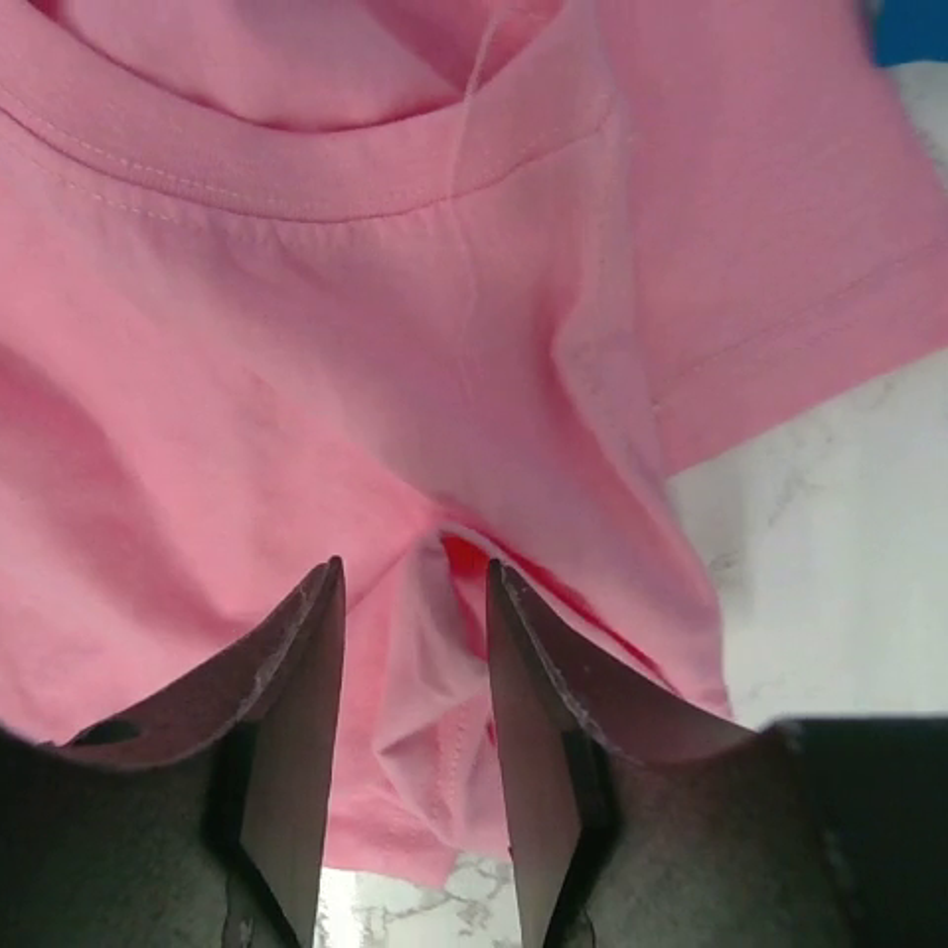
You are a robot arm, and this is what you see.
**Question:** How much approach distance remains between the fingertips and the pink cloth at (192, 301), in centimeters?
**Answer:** 3.3 cm

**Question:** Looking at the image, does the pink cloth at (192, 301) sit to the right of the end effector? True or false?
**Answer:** false

